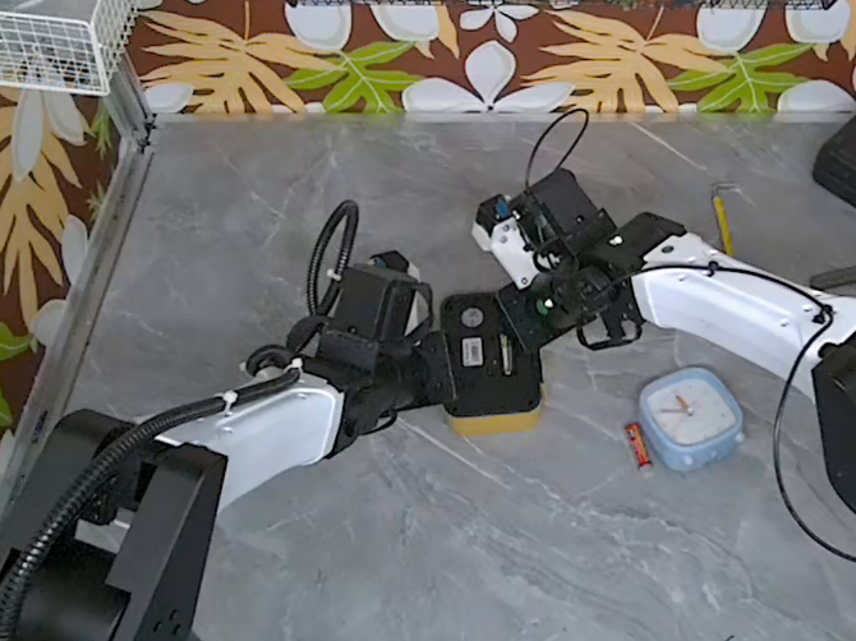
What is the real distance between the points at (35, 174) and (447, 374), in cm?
53.6
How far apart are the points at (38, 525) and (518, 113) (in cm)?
87.2
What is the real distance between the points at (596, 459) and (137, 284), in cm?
55.7
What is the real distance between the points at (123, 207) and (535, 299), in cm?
62.8
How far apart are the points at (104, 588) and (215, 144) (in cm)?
81.8
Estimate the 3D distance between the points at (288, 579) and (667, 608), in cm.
34.9
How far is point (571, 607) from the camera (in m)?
0.847
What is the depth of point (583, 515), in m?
0.901
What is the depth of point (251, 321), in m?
1.035
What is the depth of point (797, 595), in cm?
85.3
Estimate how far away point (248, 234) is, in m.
1.109
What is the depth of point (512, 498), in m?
0.915
